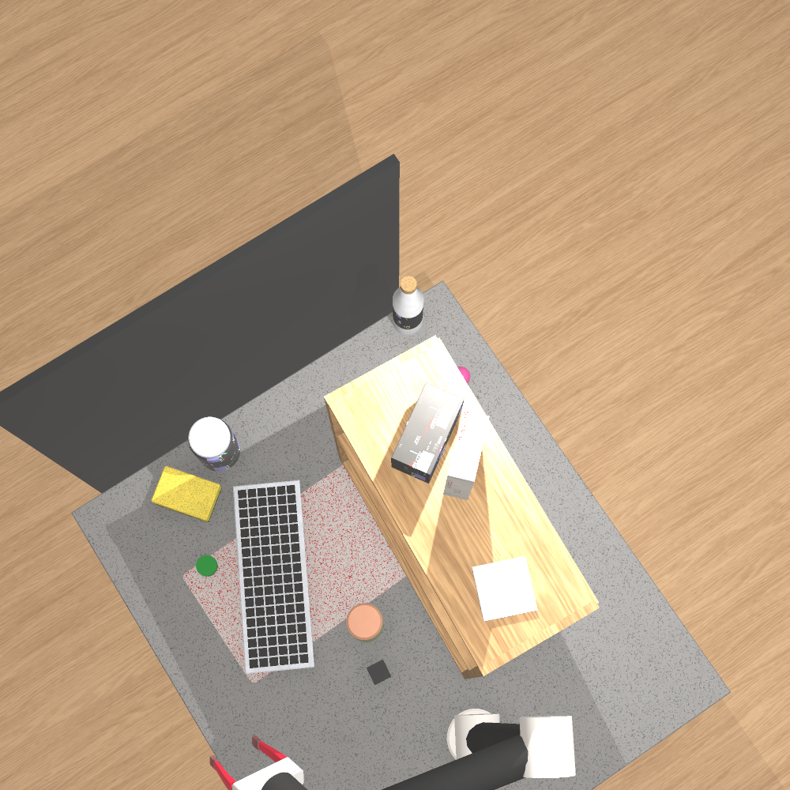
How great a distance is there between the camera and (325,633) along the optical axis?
90.38 inches

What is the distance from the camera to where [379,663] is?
224.9cm

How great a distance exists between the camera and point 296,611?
2.289m

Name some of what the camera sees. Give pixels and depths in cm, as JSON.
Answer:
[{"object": "box", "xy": [426, 433], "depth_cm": 178.3}, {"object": "sponge", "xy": [186, 494], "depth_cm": 232.8}]

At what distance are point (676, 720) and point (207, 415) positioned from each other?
134.4cm

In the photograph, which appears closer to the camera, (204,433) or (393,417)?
(393,417)

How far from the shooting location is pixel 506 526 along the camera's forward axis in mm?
1827

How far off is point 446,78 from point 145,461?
4.395ft

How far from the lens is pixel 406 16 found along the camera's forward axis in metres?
3.398

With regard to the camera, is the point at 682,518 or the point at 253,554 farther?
the point at 682,518

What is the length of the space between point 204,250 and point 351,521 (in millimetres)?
1171

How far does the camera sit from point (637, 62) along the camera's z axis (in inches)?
132.40

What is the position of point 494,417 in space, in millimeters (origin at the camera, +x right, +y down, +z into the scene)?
(198, 45, 2395)

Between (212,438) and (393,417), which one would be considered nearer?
(393,417)

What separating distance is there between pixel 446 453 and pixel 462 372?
543 mm

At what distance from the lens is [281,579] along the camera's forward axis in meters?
2.303

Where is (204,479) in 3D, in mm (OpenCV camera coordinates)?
(-369, 164, 2334)

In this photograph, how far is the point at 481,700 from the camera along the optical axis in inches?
89.22
